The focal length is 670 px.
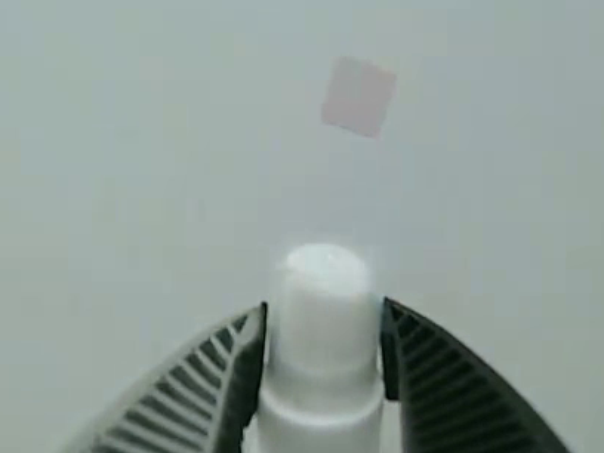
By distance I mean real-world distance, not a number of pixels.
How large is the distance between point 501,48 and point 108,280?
390mm

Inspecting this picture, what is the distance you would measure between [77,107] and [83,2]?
0.07 meters

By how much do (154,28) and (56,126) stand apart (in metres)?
0.10

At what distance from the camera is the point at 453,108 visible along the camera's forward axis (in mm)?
588

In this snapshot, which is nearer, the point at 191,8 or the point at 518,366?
the point at 191,8

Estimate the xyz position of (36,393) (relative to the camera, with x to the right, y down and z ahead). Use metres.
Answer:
(-0.203, 0.127, 0.536)

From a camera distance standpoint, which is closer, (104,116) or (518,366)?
(104,116)

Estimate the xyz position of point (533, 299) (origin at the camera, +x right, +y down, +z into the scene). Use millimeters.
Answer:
(233, 74, 661)

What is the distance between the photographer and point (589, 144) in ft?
2.09

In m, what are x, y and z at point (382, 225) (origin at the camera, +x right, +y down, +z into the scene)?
(0.072, -0.001, 0.594)

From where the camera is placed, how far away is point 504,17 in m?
0.58

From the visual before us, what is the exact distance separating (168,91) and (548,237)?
389mm

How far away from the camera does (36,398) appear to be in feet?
1.76

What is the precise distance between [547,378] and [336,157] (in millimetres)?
336

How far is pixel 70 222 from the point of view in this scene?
516mm

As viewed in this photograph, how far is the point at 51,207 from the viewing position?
509 mm

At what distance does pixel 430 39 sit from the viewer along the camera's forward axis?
566 mm

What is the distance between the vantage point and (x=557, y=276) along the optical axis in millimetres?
663

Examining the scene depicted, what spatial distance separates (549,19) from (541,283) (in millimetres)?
256

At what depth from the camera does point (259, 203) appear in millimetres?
556
